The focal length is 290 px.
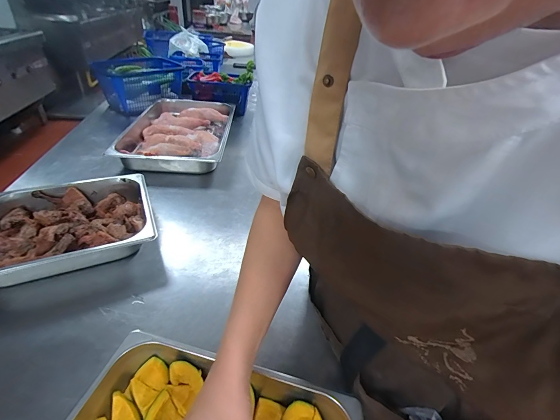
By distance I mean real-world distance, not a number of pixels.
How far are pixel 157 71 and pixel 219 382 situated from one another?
1.248 meters

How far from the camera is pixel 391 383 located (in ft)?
1.141

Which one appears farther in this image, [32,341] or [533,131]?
[32,341]

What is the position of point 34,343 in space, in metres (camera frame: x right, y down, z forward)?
(-0.375, 0.204, 0.450)

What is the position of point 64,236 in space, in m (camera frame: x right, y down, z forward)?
(-0.408, 0.051, 0.555)

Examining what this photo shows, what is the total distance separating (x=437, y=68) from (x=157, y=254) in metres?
0.582

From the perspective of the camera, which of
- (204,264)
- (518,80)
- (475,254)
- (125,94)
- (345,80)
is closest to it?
(518,80)

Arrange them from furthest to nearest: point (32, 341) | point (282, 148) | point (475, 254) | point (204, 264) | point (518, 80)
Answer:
1. point (204, 264)
2. point (32, 341)
3. point (282, 148)
4. point (475, 254)
5. point (518, 80)

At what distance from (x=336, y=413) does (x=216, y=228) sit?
0.450 m

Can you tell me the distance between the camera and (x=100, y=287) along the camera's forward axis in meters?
0.548

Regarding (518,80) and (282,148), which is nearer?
(518,80)

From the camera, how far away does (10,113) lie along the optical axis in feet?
6.277

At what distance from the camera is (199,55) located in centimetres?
156.1

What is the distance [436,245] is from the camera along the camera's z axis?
179 mm

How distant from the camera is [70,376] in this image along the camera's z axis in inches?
16.38

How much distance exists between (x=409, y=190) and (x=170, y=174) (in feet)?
2.553

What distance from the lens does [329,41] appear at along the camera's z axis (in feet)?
0.765

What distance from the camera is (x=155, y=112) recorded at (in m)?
1.074

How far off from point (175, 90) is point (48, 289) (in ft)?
3.042

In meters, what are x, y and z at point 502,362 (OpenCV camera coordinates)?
(0.150, 0.102, 0.197)

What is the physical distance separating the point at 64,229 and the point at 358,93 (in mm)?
594

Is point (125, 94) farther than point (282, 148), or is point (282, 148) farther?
point (125, 94)

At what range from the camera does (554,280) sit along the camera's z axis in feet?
0.506
